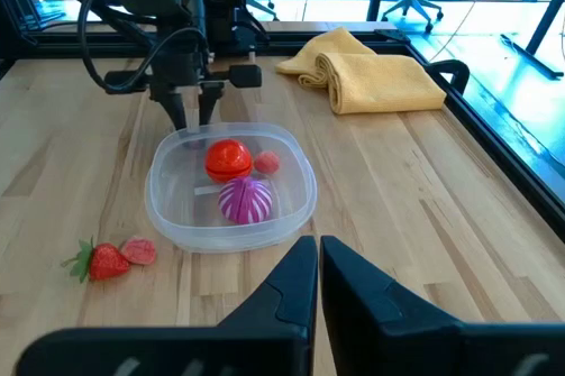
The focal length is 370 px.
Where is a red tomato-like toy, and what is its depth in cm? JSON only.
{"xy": [228, 159], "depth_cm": 41.5}
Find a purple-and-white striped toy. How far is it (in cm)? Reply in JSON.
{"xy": [246, 198], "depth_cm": 38.9}
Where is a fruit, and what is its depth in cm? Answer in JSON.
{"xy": [138, 253], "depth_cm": 35.1}
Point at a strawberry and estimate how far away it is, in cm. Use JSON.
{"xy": [98, 259], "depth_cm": 33.1}
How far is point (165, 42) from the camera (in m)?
0.372
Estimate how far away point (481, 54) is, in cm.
315.5
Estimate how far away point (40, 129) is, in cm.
50.0
